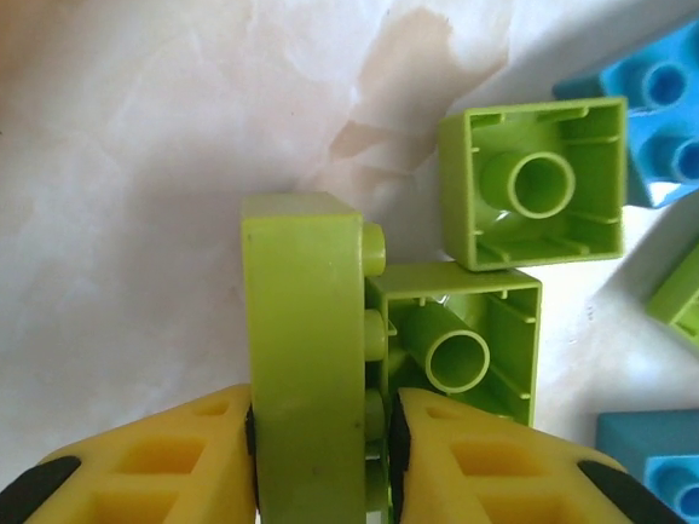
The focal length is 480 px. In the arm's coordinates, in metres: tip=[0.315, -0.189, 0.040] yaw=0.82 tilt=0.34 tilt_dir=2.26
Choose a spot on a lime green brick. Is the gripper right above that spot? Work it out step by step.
Lime green brick: pixel (304, 330)
Going straight down, the gripper lands at: (328, 411)
Error right in the picture ≈ -0.004 m
Error up in the picture ≈ 0.021 m
Picture right, in the arm's axes = (cos(yaw), sin(yaw)) = (cos(0.82), sin(0.82)) = (0.682, 0.731)
Picture up, in the arm's axes = (-sin(yaw), cos(yaw)) = (-0.731, 0.682)
Move = error right × picture right + error up × picture up = -0.004 × (0.682, 0.731) + 0.021 × (-0.731, 0.682) = (-0.018, 0.011) m
Goal = tip + move = (0.315, -0.189) + (-0.018, 0.011) = (0.297, -0.178) m
Distance to move = √((-0.018)² + 0.011²) = 0.021 m
Lined up (within 0.02 m)? 0.021 ≥ 0.02, so no
